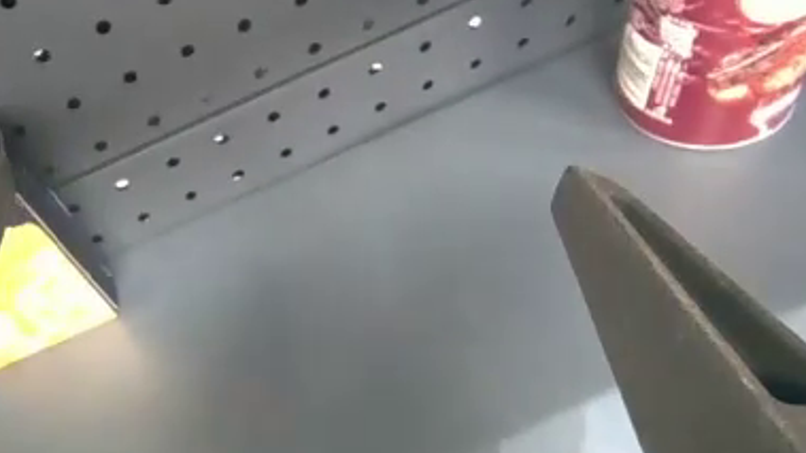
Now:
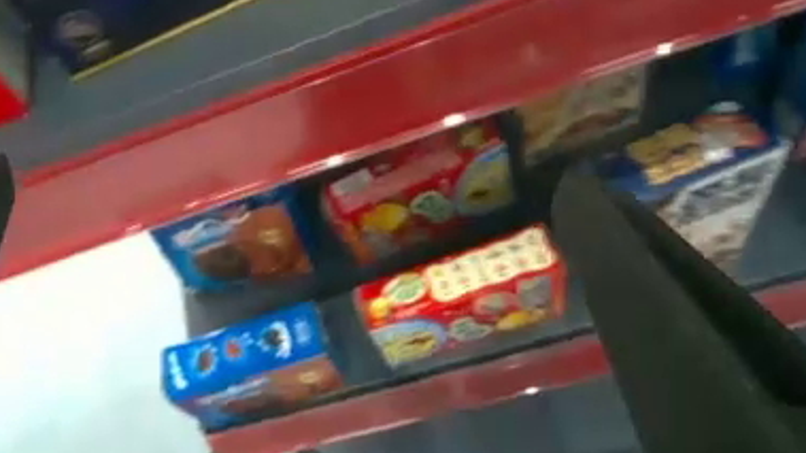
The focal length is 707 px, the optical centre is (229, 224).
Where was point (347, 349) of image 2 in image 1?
out of view
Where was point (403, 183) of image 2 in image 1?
out of view
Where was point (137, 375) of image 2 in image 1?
out of view
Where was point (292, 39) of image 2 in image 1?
out of view
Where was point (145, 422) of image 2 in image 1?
out of view
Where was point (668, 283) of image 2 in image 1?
on the gripper
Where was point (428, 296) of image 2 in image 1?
out of view
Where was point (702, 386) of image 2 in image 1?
on the gripper
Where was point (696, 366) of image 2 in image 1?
on the gripper
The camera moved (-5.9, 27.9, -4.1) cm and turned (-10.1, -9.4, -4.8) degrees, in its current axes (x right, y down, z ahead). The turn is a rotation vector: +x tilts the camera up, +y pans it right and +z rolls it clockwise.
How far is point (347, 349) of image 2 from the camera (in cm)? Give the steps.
Same point in image 1: out of view, so can't triangulate
Depth ≈ 59.3 cm
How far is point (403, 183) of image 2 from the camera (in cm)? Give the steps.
Same point in image 1: out of view, so can't triangulate
Depth ≈ 54.1 cm
